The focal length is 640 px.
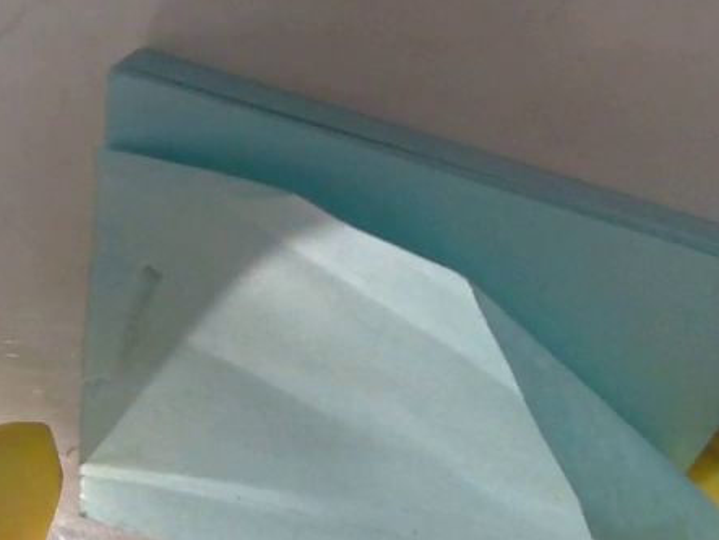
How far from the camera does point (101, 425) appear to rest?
0.084 m

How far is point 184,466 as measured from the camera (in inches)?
3.35

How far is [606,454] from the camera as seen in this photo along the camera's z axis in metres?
0.075

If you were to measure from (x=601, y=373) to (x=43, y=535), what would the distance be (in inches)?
3.21

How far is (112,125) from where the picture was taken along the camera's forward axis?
6.5cm

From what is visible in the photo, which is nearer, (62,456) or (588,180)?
(588,180)

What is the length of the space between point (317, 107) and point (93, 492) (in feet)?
0.205

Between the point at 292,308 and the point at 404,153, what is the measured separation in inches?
0.83

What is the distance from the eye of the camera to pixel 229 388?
0.258 ft

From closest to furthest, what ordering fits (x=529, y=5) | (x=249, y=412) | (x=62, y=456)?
(x=529, y=5), (x=249, y=412), (x=62, y=456)

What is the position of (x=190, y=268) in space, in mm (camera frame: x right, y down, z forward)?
(-19, 0, 71)

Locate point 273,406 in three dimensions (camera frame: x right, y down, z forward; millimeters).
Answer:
(-11, 17, 79)

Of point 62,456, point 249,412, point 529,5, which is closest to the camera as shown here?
point 529,5

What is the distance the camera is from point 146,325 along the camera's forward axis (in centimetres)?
7.6

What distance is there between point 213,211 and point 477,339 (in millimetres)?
32

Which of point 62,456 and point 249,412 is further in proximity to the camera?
point 62,456

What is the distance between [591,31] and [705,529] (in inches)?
2.36

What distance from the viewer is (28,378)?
96mm

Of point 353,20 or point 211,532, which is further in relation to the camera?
point 211,532

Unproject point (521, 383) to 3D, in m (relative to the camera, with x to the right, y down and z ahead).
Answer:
(0.018, 0.013, 0.072)

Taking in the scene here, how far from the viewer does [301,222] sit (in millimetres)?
65

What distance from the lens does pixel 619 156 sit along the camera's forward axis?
0.067 meters

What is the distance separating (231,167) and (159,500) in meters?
0.049
